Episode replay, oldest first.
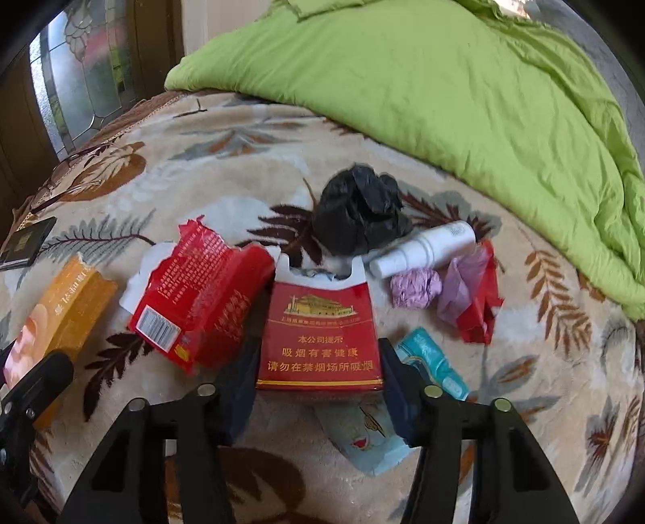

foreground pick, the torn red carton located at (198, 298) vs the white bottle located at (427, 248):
the torn red carton
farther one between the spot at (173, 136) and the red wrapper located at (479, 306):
the spot at (173, 136)
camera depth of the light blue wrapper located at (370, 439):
9.7 cm
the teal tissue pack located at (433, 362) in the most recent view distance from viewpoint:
12.3 cm
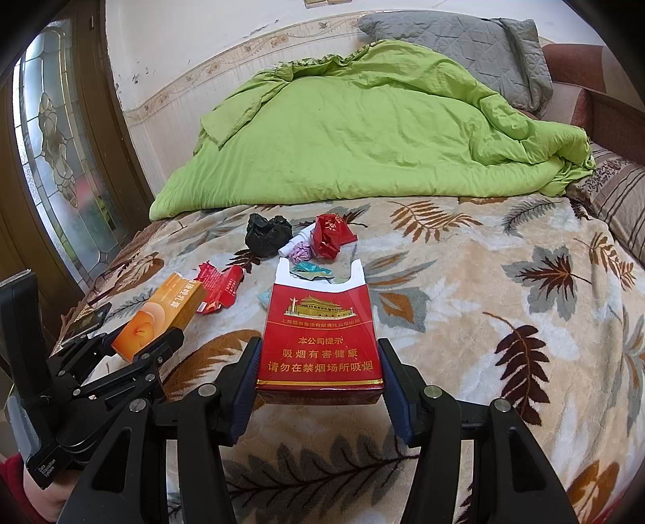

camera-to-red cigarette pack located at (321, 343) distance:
10.4 cm
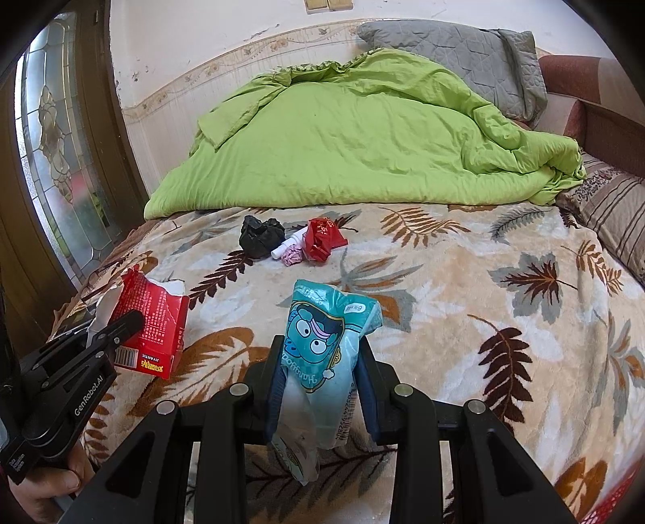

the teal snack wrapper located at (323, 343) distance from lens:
10.4 cm
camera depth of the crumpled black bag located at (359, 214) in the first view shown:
13.0 cm
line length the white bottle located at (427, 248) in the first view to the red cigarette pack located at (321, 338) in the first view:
10.3 cm
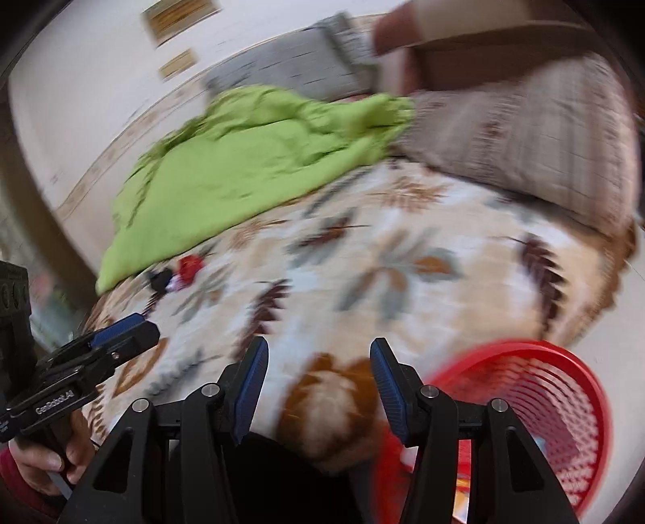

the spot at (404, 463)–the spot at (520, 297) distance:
19.5 cm
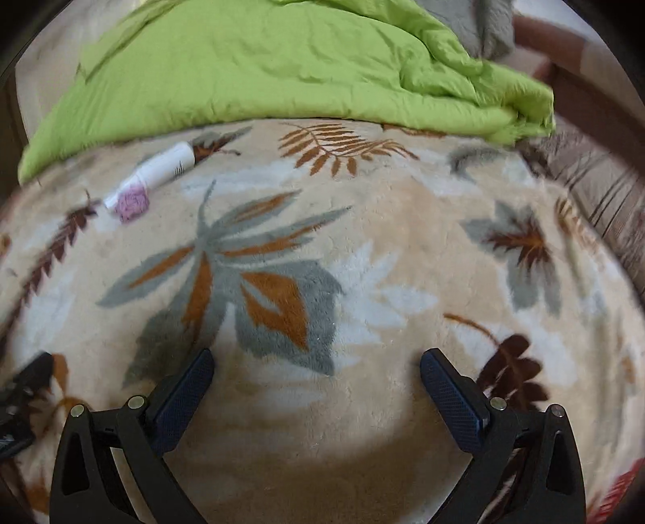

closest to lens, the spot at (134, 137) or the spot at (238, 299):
the spot at (238, 299)
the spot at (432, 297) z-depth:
12.4 cm
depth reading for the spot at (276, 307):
11.8 cm
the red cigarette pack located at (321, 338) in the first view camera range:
10.5 cm
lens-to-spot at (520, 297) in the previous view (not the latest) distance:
19.2 cm
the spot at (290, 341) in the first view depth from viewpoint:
10.4 cm
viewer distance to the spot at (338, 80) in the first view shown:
25.8 cm
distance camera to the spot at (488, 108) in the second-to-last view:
32.2 cm
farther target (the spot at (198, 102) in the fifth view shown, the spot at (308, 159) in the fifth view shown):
the spot at (198, 102) in the fifth view shown
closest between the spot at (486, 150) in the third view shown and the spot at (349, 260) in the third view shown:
the spot at (349, 260) in the third view shown
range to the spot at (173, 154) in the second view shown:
92.3 cm
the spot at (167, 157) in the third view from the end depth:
92.7 cm
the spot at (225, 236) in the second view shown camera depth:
41.0 cm
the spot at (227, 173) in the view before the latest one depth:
67.8 cm
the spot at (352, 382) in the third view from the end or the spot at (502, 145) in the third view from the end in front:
the spot at (352, 382) in the third view from the end
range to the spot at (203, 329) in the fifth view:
11.0 cm
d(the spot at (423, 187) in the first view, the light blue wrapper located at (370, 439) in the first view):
24.5 cm
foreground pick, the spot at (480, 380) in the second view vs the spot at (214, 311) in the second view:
the spot at (480, 380) in the second view
